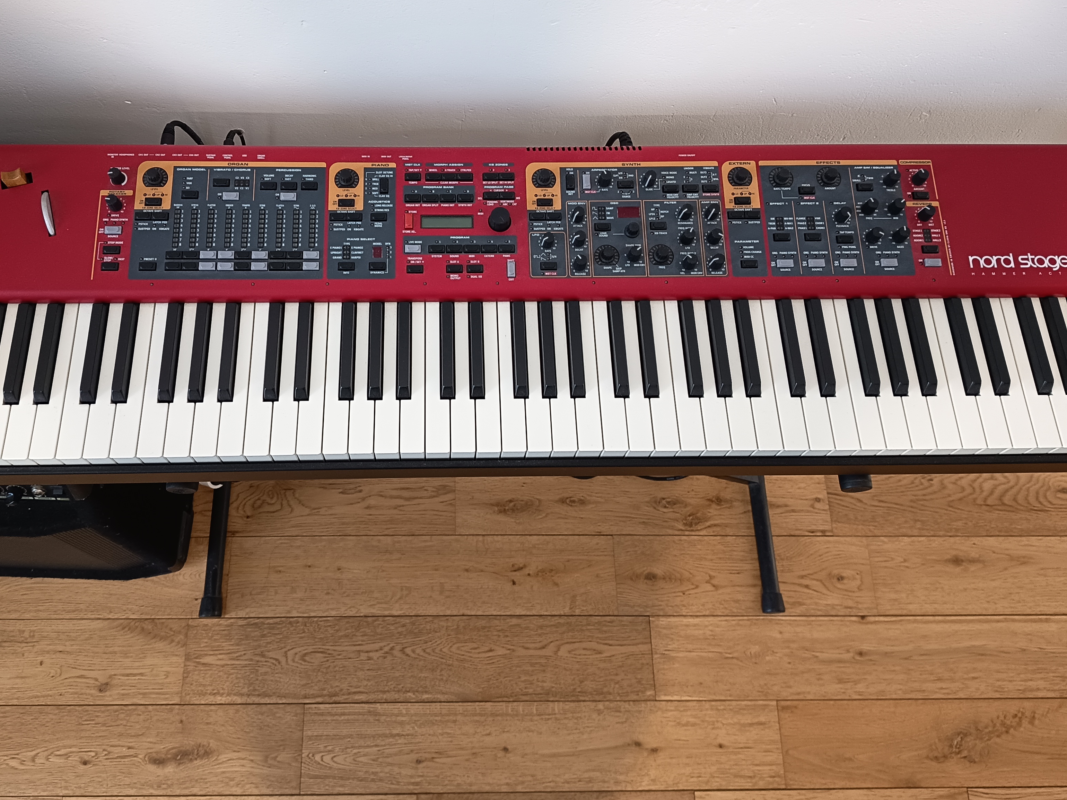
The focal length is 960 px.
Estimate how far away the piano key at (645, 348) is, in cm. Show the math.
Edges: (642, 299), (651, 398)
Physical span ≈ 9.5 cm
Apparent span = √((651 - 642)² + (398 - 299)²) = 99 px
Distance = focal length · physical span / apparent span = 960 · 9.5 / 99 = 92.1 cm
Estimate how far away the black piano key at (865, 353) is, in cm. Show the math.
Edges: (855, 298), (874, 396)
Physical span ≈ 9.5 cm
Apparent span = √((874 - 855)² + (396 - 298)²) = 100 px
Distance = focal length · physical span / apparent span = 960 · 9.5 / 100 = 91.2 cm
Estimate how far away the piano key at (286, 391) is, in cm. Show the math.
Edges: (289, 303), (282, 460)
Physical span ≈ 14.9 cm
Apparent span = √((289 - 282)² + (460 - 303)²) = 157 px
Distance = focal length · physical span / apparent span = 960 · 14.9 / 157 = 91.1 cm
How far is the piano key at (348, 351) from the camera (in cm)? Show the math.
Edges: (348, 301), (345, 400)
Physical span ≈ 9.2 cm
Apparent span = √((348 - 345)² + (400 - 301)²) = 99 px
Distance = focal length · physical span / apparent span = 960 · 9.2 / 99 = 89.2 cm
